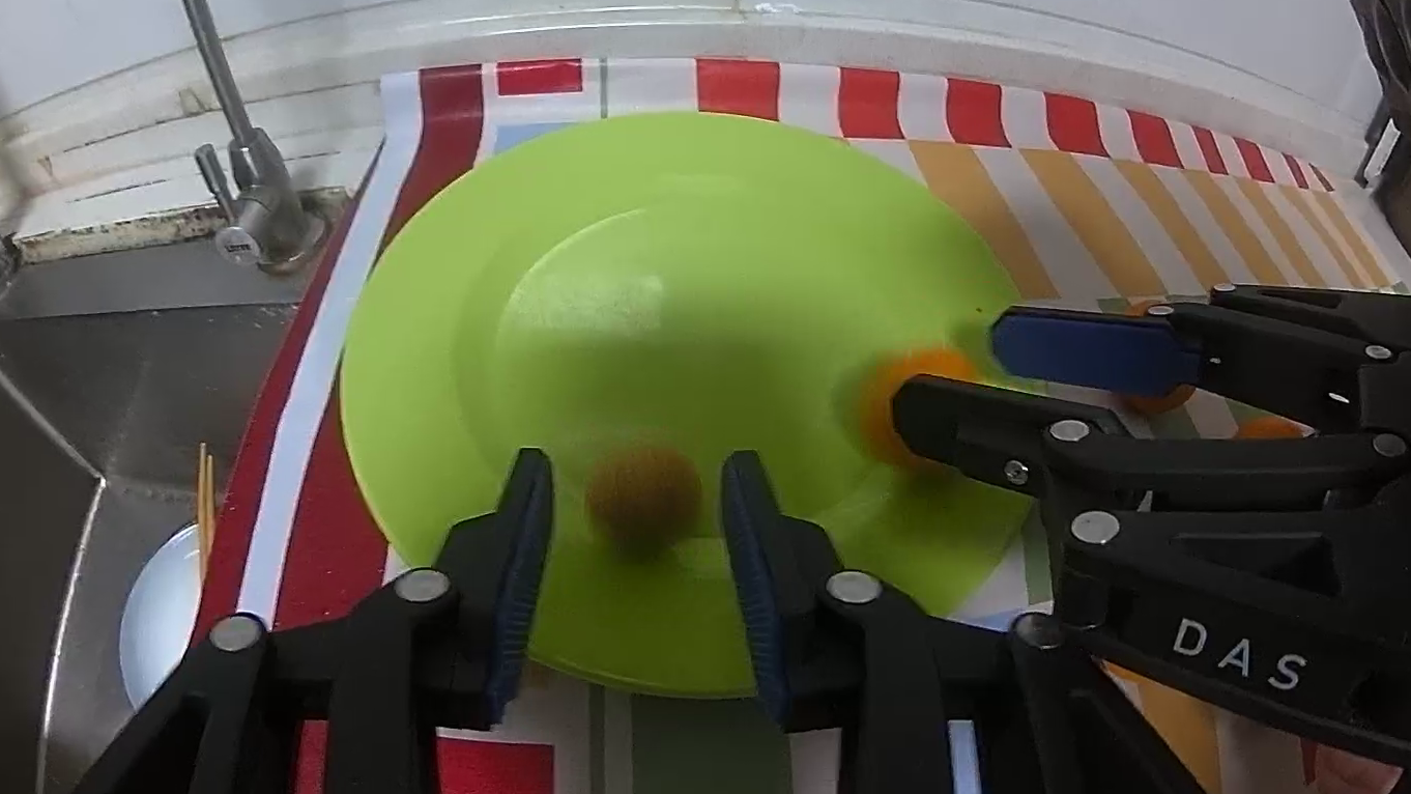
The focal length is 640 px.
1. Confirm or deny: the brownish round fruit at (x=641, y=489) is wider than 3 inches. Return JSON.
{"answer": false}
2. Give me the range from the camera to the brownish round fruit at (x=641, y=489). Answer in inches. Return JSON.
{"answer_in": 5.9}
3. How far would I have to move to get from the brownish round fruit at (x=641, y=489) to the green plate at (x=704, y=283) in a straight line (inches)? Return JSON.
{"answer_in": 3.4}
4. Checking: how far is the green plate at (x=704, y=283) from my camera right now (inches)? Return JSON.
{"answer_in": 8.5}
